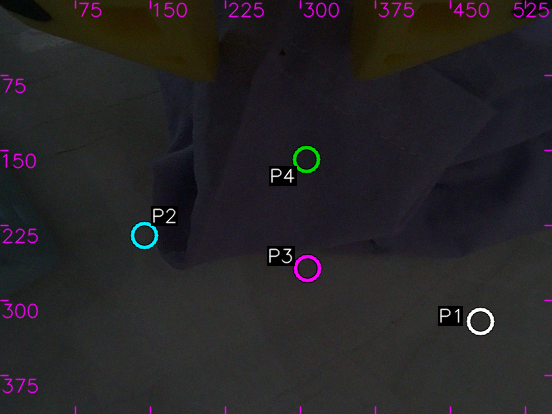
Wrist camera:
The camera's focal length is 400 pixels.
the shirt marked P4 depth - 4.5 inches
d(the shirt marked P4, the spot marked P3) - 2.0 inches
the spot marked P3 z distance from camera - 5.9 inches
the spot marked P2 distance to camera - 5.5 inches
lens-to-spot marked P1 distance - 6.4 inches
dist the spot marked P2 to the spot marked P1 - 5.4 inches
